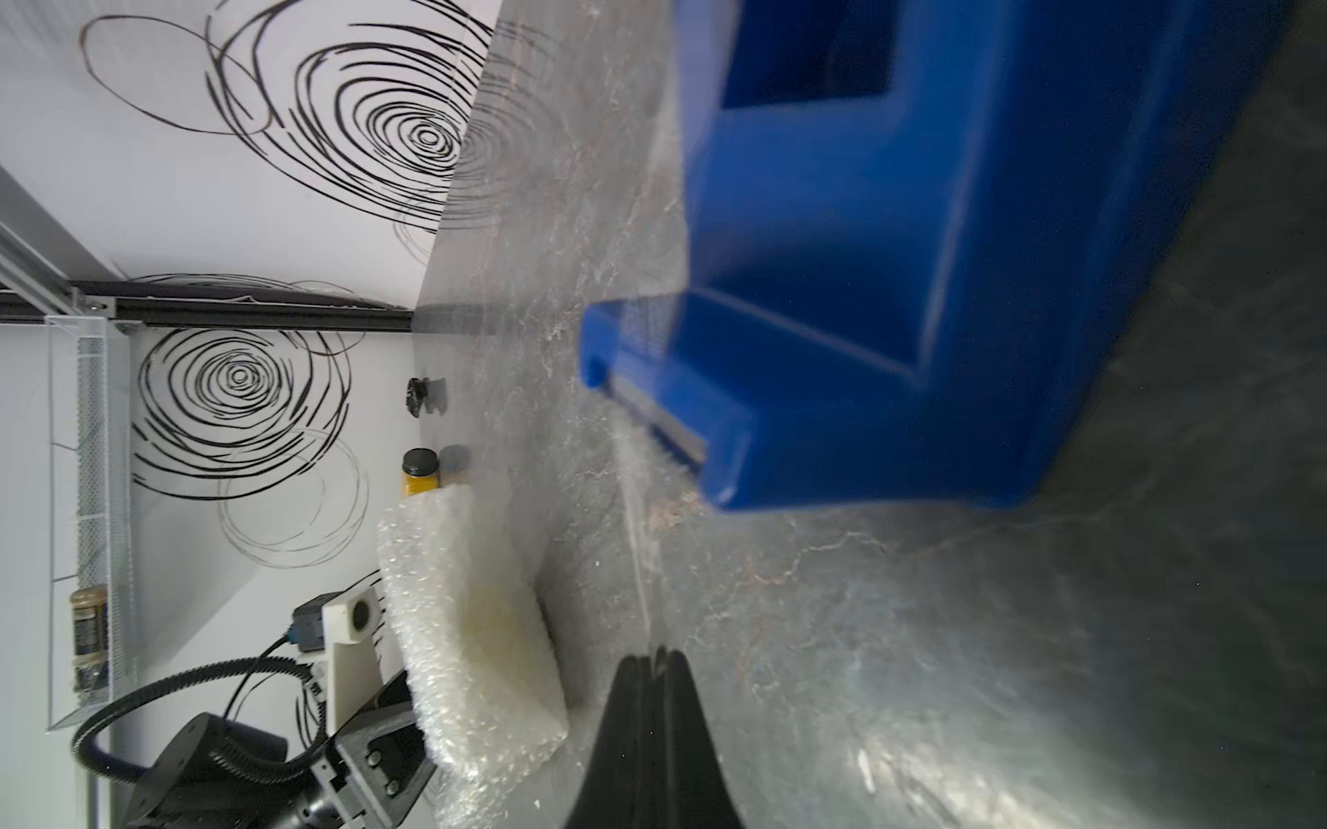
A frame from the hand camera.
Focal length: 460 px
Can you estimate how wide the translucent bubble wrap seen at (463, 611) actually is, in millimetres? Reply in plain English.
A grasp on the translucent bubble wrap seen at (463, 611) requires a jaw opening of about 75 mm.
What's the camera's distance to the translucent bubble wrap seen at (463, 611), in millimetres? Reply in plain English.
From the viewpoint of this photo, the translucent bubble wrap seen at (463, 611) is 243 mm away.
